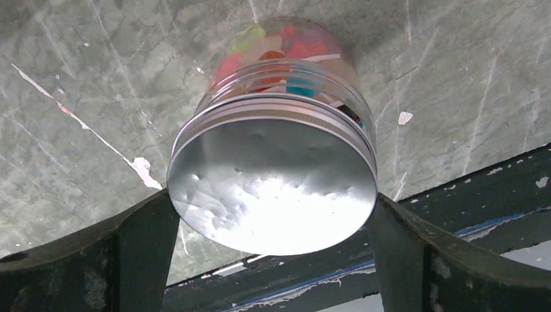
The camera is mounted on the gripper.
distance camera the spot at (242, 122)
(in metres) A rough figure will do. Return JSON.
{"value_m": 0.11}
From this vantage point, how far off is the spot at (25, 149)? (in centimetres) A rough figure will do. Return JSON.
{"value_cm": 23}
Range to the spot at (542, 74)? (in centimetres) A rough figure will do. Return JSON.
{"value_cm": 19}
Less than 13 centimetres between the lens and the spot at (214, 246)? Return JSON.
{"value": false}
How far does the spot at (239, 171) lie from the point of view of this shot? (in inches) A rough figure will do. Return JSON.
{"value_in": 5}
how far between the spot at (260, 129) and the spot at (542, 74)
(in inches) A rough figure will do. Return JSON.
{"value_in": 7}
